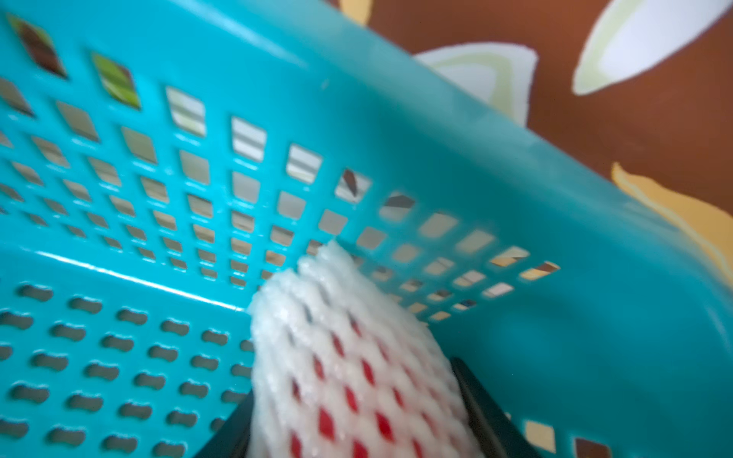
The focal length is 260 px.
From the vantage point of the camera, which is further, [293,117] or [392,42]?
[392,42]

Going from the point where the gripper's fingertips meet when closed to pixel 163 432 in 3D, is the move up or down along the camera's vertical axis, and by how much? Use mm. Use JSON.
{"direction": "down", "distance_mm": 19}

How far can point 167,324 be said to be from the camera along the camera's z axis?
0.339 ft

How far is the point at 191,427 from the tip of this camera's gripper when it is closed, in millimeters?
69

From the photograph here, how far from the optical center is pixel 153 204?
81mm

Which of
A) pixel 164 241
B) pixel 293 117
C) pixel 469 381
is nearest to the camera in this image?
pixel 293 117

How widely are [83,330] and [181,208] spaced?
0.06 m

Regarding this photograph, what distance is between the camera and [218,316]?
111mm

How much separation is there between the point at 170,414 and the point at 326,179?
10.4 cm

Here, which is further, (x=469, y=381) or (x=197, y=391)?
(x=197, y=391)

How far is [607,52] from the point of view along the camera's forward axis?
72 mm

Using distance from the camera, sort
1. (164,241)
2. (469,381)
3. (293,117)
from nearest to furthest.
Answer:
(293,117)
(469,381)
(164,241)

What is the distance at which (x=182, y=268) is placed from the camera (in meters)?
0.11

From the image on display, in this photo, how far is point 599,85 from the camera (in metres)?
0.08

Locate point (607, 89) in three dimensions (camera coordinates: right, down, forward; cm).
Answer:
(7.5, -4.0, 7.9)

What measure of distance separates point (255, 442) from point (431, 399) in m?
0.04

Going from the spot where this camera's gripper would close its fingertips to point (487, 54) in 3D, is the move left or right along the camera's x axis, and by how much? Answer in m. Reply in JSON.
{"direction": "right", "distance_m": 0.037}

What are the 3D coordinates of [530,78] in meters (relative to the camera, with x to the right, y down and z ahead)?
(0.053, -0.045, 0.082)

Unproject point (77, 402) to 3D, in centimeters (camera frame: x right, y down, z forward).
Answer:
(-9.8, 5.5, 8.8)

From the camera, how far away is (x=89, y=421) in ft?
0.29

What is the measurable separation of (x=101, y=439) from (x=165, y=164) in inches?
3.65

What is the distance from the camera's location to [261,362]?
0.233 ft

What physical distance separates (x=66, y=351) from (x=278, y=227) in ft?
0.28

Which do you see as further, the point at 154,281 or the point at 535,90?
the point at 154,281

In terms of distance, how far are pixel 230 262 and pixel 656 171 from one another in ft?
0.55

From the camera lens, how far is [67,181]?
0.257ft

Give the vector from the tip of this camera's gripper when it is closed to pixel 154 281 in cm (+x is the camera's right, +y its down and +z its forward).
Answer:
(-8.6, -3.0, 1.0)
